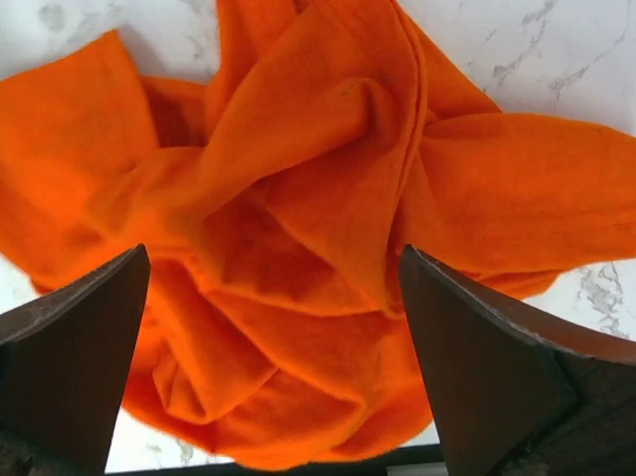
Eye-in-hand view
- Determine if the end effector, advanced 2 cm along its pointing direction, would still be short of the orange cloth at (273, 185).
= yes
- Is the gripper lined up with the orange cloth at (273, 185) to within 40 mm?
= yes
